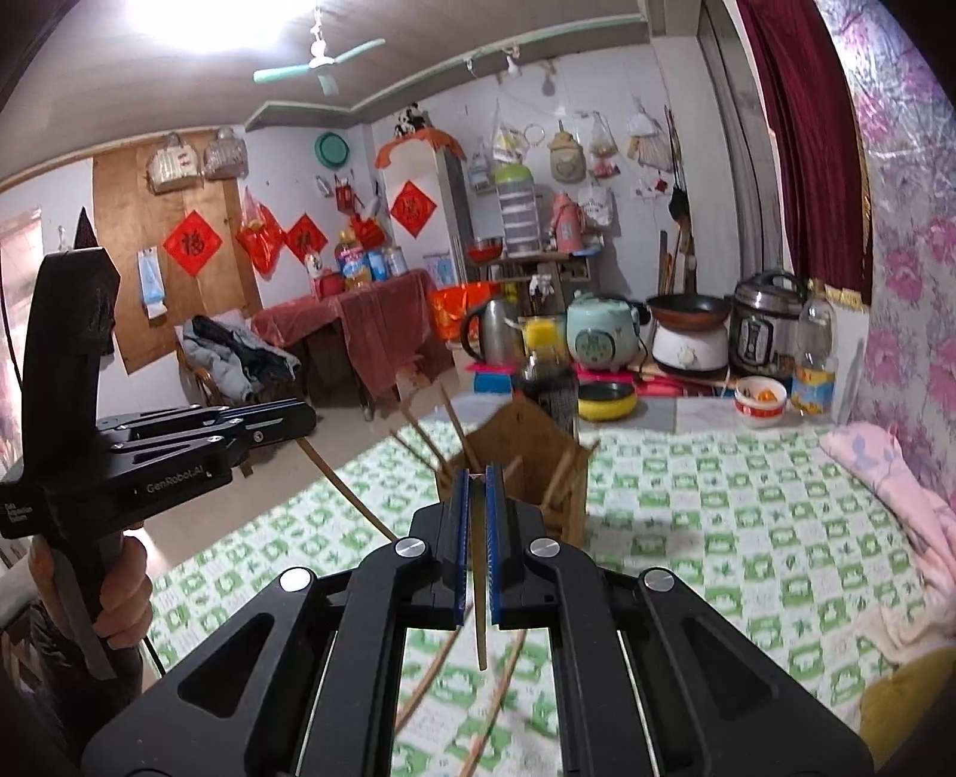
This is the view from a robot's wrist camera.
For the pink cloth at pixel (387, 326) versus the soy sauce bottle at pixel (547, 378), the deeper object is the pink cloth.
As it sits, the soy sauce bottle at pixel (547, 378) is 25.6 cm tall.
